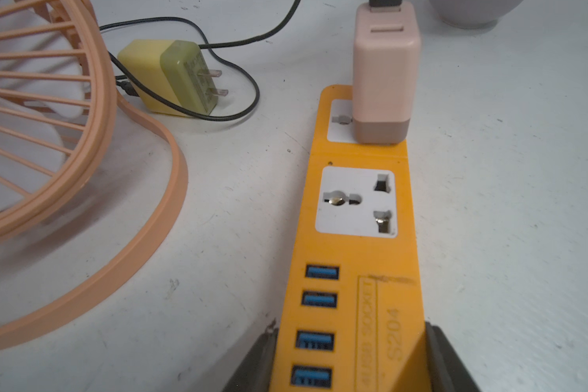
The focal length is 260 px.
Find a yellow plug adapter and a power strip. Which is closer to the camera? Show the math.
Yellow plug adapter: pixel (166, 63), depth ~ 17.5 cm
Power strip: pixel (352, 337), depth ~ 9.2 cm
Comparison: 9.2 < 17.5
Closer to the camera: power strip
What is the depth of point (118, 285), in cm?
13.3
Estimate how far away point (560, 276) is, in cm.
13.1
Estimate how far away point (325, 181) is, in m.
0.13
